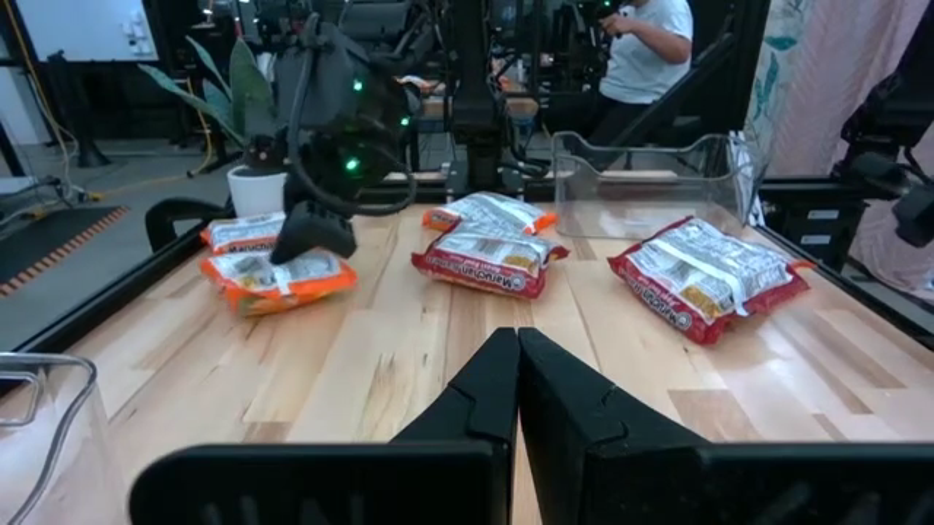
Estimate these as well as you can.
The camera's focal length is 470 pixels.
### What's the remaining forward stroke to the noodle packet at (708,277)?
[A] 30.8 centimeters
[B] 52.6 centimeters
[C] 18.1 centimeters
A

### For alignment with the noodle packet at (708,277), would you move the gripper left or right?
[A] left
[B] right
B

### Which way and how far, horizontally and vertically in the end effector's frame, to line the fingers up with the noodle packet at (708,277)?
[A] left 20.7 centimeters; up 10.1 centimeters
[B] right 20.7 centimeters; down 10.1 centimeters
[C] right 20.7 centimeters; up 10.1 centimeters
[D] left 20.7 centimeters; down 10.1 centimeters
B

